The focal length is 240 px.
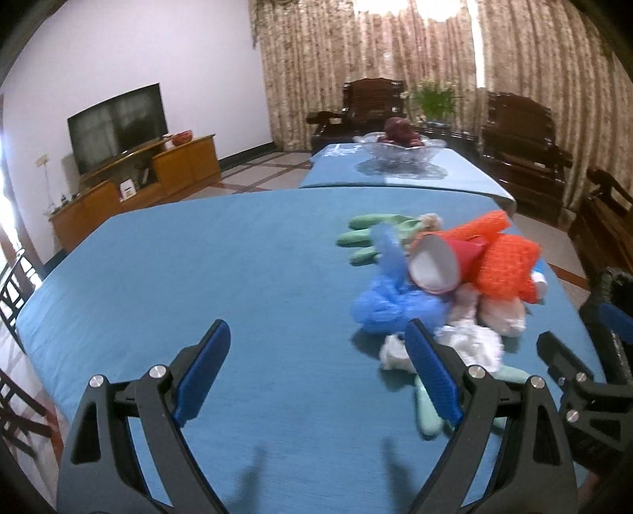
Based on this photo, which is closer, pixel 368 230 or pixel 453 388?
pixel 453 388

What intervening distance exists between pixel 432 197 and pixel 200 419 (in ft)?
1.753

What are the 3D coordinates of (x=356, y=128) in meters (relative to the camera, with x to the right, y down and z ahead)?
(0.415, -1.404, 2.320)

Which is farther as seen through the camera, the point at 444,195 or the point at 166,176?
the point at 166,176

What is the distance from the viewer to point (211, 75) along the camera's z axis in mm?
2319

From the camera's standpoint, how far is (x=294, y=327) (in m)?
0.241

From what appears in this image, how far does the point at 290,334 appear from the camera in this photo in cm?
23.6

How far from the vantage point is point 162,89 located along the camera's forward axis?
1.883 metres

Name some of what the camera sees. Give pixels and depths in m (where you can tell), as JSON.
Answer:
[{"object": "blue tablecloth", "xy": [198, 277], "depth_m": 0.324}, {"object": "TV", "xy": [119, 127]}, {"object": "glass fruit bowl", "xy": [395, 152]}]

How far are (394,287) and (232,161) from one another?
3.531 metres

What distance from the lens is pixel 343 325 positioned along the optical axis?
23.8 centimetres

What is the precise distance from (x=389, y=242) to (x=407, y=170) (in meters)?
0.487

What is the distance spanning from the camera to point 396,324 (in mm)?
187

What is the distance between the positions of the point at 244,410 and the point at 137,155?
113.29 inches

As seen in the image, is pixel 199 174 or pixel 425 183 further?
pixel 199 174

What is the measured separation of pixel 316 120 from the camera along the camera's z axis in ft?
7.010

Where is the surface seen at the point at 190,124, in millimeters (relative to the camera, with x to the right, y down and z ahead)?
(-1601, -1699, 2401)

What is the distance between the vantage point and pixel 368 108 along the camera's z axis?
88.94 inches
